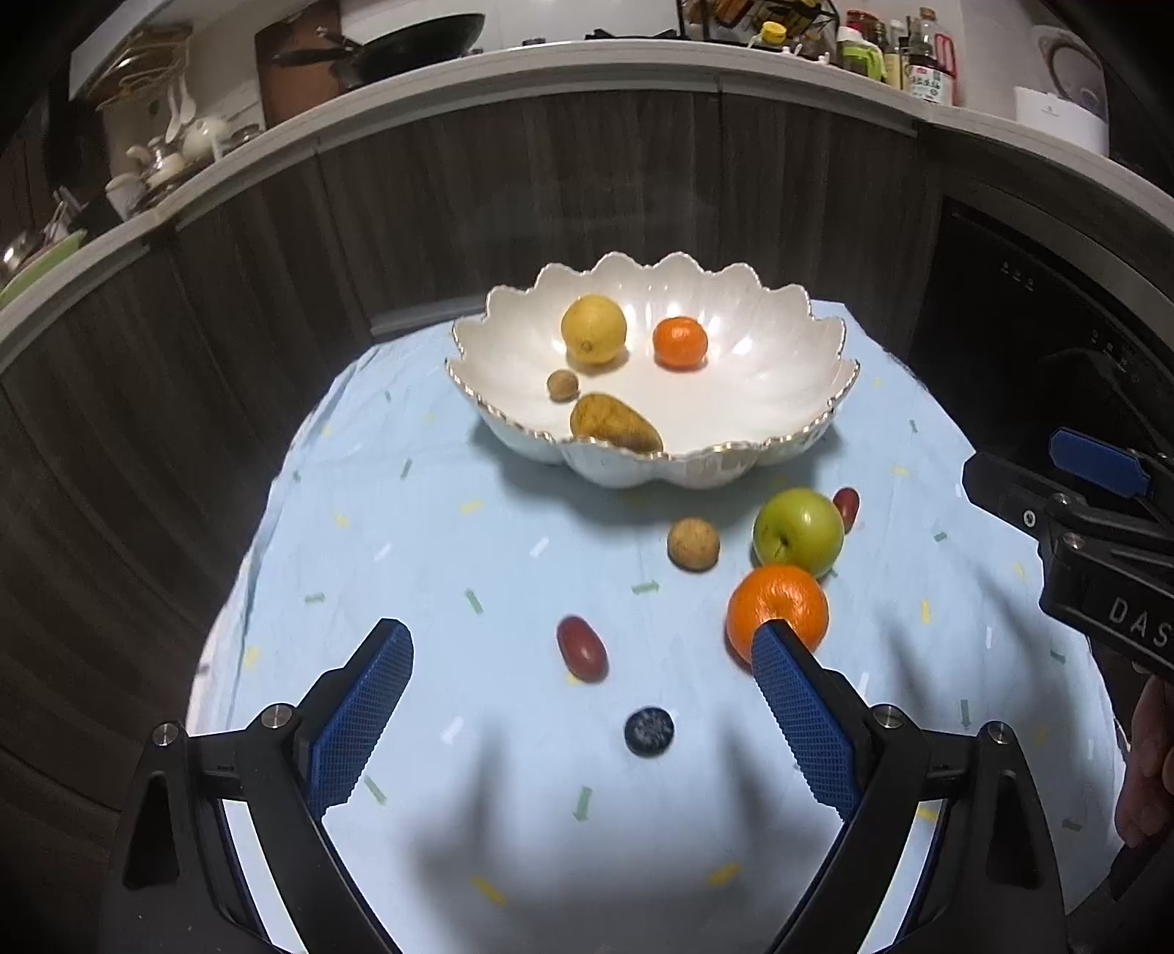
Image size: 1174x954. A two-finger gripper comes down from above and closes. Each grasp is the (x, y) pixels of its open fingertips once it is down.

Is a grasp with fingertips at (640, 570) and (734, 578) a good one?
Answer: No

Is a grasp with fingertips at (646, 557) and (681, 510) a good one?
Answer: No

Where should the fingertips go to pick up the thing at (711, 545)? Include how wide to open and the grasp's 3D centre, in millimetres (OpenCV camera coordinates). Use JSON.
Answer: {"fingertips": [[647, 540], [737, 556]], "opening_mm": 48, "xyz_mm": [57, 25, 229]}

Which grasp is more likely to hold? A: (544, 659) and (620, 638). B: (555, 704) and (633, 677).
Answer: A

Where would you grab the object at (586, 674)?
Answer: [[539, 666], [621, 631]]

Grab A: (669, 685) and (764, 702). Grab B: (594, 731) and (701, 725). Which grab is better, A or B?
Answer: B

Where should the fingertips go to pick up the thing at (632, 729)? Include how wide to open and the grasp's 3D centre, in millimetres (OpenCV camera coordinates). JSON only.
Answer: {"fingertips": [[598, 721], [699, 741]], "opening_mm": 43, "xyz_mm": [28, 97, 169]}

